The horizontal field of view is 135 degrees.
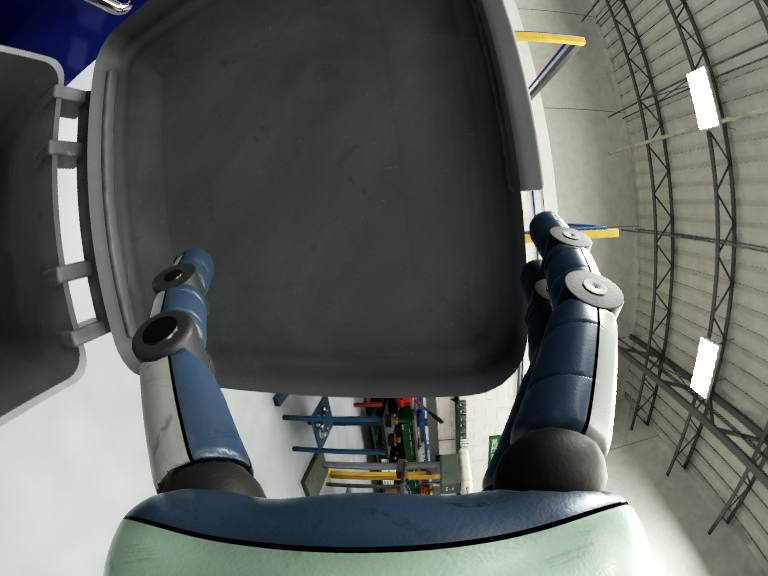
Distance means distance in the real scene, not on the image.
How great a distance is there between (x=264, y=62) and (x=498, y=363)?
38.4cm

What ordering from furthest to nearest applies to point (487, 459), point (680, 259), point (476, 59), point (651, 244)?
1. point (651, 244)
2. point (680, 259)
3. point (487, 459)
4. point (476, 59)

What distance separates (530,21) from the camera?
7.108 metres

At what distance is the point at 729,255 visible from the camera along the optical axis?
14.020 ft

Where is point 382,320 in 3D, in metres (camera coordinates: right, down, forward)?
(-0.001, 0.030, 0.305)

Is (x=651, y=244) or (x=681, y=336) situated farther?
(x=651, y=244)

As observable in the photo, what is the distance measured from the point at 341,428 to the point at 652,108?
1072.1 cm

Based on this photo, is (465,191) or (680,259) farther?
(680,259)

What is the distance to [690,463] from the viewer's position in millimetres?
5041

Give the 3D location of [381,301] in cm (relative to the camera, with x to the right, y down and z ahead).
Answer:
(-0.2, 1.3, 30.4)

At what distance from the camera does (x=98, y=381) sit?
0.918m

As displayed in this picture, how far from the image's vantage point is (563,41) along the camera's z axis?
203.8 cm

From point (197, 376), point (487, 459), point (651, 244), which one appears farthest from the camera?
point (651, 244)

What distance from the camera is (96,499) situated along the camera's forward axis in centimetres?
72.6

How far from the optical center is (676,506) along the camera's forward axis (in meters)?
4.270

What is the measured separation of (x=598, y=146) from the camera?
305.37 inches

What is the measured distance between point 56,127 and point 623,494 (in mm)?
9900

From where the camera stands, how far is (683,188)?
18.315ft

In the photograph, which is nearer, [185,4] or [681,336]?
[185,4]

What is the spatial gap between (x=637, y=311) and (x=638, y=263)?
62.98 inches

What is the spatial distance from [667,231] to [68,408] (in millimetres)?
11034

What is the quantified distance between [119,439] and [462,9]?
166.1cm

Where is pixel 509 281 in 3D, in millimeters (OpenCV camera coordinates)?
(103, -5, 254)
